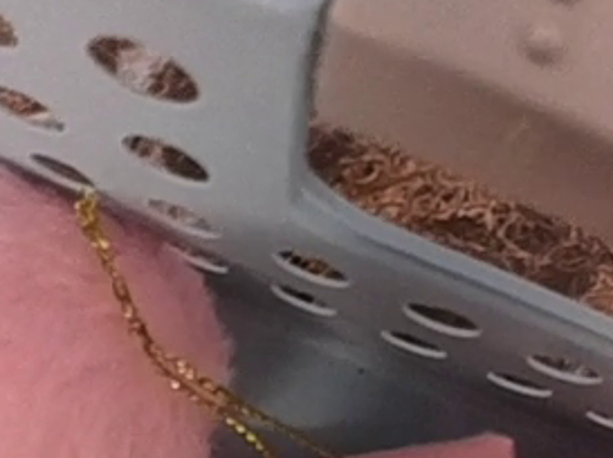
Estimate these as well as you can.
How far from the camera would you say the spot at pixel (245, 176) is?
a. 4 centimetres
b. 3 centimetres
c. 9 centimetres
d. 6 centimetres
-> d
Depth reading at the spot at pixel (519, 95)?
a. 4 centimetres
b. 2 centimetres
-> a
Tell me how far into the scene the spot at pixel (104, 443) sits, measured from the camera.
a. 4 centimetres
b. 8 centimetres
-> b
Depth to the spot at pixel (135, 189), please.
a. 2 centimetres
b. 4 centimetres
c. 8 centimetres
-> c
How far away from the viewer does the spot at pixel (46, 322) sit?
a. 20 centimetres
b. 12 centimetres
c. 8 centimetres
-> c
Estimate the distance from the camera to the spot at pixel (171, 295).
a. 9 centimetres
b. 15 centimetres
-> a
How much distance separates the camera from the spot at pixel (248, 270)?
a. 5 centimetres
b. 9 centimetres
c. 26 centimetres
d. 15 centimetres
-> b
